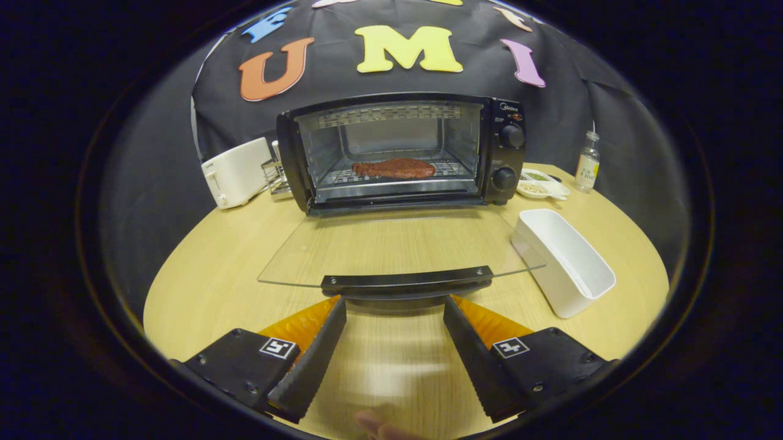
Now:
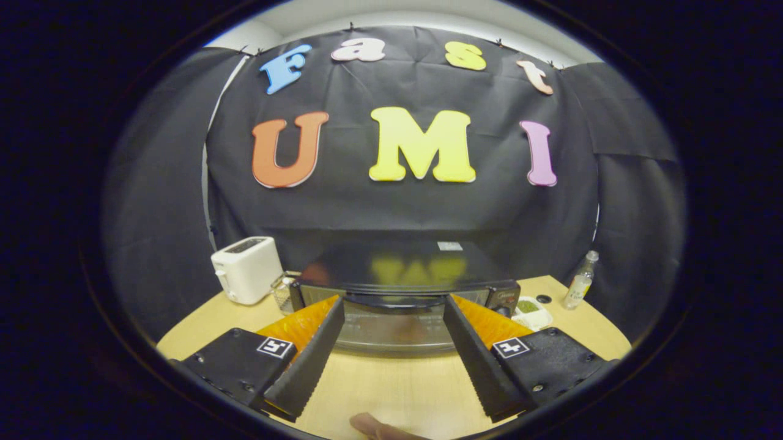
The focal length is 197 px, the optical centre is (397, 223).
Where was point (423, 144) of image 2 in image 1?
[408, 46]
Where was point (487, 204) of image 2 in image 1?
[477, 91]
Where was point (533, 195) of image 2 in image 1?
[524, 90]
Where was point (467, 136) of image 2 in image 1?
[449, 42]
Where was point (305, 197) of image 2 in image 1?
[294, 99]
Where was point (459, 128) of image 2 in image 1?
[441, 37]
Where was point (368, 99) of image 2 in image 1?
[351, 23]
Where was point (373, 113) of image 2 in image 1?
[357, 31]
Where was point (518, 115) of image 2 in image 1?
[498, 35]
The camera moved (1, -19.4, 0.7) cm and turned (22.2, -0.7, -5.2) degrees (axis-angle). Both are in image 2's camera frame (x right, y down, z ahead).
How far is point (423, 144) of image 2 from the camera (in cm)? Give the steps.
Match in image 1: (408, 46)
Lens distortion: too large to triangulate
Depth ≈ 58.4 cm
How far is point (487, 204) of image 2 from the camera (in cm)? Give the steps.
Match in image 1: (477, 91)
Lens distortion: too large to triangulate
Depth ≈ 60.9 cm
